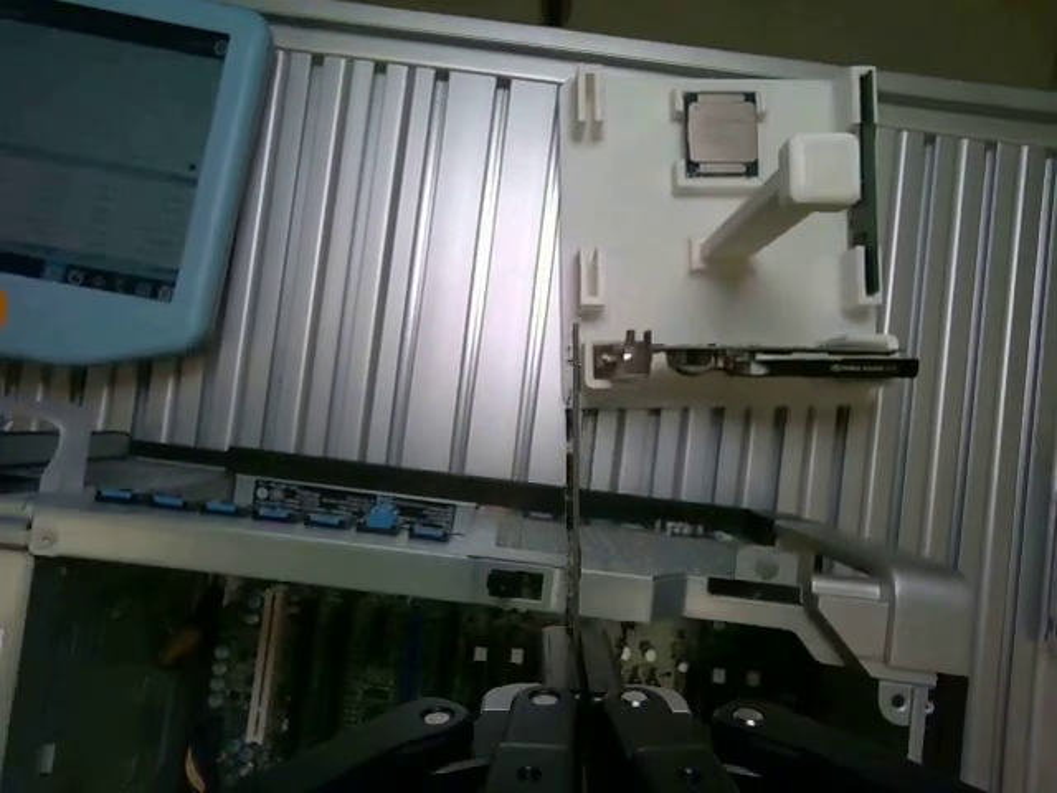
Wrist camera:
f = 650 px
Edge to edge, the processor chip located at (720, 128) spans 4.3 centimeters.
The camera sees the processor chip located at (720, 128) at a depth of 39.6 centimeters.
